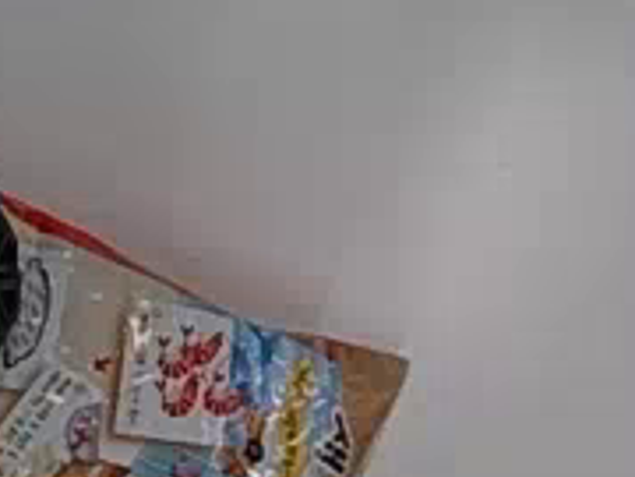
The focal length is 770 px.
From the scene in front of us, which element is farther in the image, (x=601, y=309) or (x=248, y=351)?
(x=601, y=309)

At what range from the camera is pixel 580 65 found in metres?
0.373

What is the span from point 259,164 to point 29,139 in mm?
82

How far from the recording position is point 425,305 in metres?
0.311

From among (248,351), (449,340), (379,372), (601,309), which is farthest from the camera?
(601,309)

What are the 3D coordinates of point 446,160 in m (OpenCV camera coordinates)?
(0.052, -0.032, 0.325)

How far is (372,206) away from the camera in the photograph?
0.994 ft

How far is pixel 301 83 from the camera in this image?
29.3 cm

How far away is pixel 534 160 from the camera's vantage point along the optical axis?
350 mm

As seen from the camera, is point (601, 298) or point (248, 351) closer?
point (248, 351)

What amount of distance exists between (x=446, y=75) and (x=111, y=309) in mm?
181

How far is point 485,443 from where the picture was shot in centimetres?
31.8

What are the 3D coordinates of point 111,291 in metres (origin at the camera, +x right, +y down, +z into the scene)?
(-0.061, 0.016, 0.223)

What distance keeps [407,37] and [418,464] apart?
0.172m

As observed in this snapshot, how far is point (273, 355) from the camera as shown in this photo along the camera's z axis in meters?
0.248

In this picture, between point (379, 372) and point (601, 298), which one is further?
point (601, 298)

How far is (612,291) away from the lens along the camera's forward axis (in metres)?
0.366

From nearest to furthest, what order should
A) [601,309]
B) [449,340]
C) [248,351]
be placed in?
1. [248,351]
2. [449,340]
3. [601,309]

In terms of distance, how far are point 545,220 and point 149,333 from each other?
0.198 meters

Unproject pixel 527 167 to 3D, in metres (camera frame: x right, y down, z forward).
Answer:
(0.091, -0.031, 0.348)

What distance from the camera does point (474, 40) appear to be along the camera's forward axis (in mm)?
341

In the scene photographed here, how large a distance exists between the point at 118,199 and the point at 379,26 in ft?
0.437

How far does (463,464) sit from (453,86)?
0.513ft
